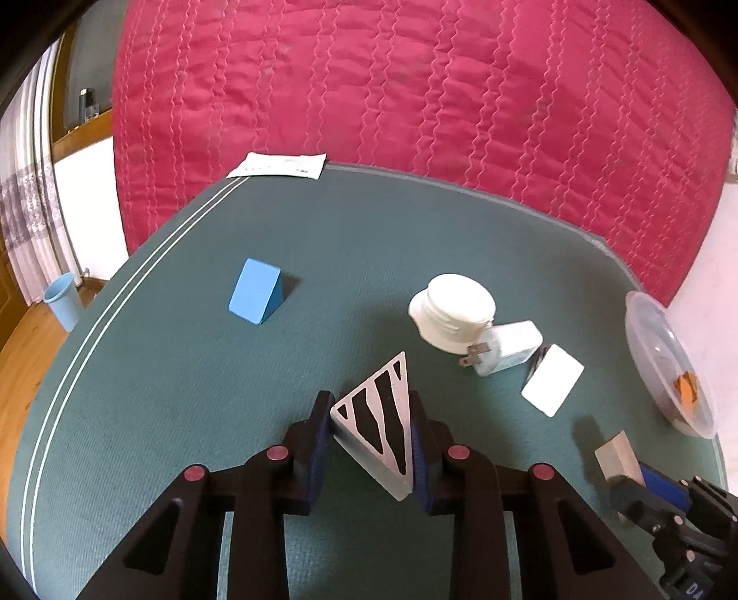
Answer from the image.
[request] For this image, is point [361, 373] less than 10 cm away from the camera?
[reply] no
